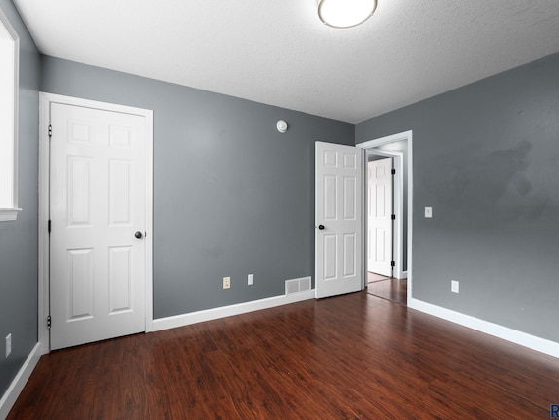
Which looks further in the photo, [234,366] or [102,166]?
[102,166]

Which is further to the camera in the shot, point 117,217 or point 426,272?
point 426,272

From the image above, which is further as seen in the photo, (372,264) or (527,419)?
(372,264)

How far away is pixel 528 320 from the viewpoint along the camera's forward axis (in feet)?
7.80

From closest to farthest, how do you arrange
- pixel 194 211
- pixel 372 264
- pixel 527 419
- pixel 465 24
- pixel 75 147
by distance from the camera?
pixel 527 419
pixel 465 24
pixel 75 147
pixel 194 211
pixel 372 264

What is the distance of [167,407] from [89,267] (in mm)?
1452

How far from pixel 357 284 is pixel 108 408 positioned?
3187mm

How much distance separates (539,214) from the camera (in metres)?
2.32

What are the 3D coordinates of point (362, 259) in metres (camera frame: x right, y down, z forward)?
(1.23, 0.74, 4.01)

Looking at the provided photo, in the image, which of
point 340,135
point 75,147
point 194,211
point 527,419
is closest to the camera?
point 527,419

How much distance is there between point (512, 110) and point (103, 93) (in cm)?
377

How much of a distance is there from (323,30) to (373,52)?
54 centimetres

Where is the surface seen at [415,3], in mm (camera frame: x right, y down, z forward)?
(847, -1289, 1677)

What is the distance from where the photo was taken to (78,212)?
2.36 meters

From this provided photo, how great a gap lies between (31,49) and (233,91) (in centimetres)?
167

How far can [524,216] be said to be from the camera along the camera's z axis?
2411 mm

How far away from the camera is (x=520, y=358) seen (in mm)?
2190

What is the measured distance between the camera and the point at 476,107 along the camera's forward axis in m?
2.73

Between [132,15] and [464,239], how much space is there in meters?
3.53

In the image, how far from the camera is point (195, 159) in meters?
2.88

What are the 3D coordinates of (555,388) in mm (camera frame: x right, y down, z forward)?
(1874, 1208, 1819)

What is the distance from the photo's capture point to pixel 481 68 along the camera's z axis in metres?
2.47

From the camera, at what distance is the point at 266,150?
3333 millimetres
